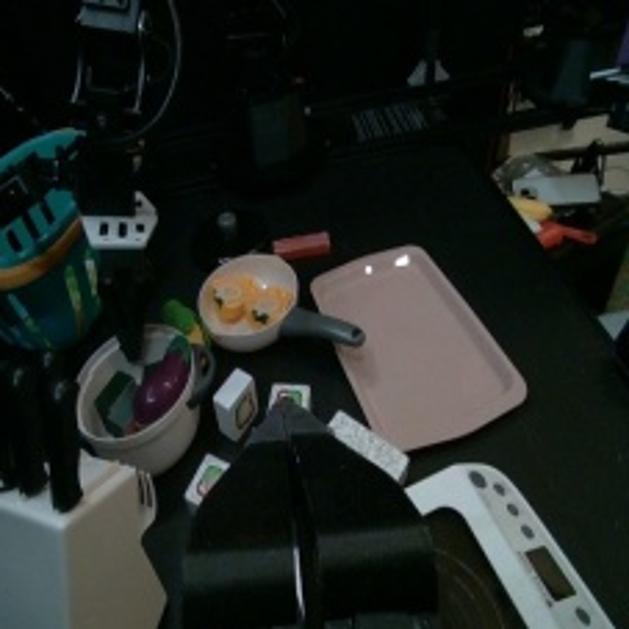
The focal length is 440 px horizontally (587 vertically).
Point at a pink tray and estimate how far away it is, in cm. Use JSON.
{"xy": [433, 347], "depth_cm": 42.4}
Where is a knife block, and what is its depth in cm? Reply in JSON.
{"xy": [45, 569], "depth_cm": 22.5}
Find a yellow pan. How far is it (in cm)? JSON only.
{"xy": [253, 289], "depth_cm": 49.8}
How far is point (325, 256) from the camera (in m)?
0.538
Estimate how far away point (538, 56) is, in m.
0.680
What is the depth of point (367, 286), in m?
0.492
